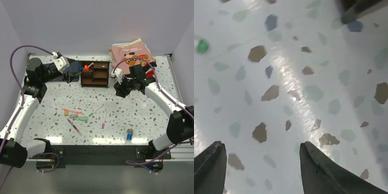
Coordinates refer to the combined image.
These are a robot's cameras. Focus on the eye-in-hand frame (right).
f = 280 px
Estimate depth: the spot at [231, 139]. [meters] It's roughly 0.274 m from the lens.
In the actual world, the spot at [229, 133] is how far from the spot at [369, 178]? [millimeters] 150 mm
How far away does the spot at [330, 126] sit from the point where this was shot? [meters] Estimated at 0.285 m.
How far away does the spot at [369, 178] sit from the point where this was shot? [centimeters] It's about 29.1 cm away.
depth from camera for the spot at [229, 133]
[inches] About 10.8 in.
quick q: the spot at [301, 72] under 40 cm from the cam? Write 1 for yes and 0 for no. 1
